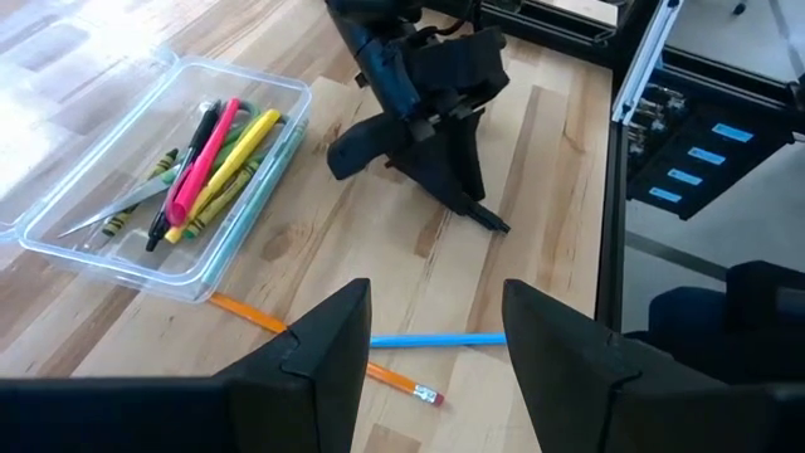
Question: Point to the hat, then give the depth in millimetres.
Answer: not in frame

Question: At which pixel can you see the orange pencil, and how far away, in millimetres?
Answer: (x=403, y=383), 267 mm

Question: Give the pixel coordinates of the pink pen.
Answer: (x=203, y=170)

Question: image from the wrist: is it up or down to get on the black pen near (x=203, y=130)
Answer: up

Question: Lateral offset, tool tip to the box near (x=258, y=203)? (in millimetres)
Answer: 129 mm to the left

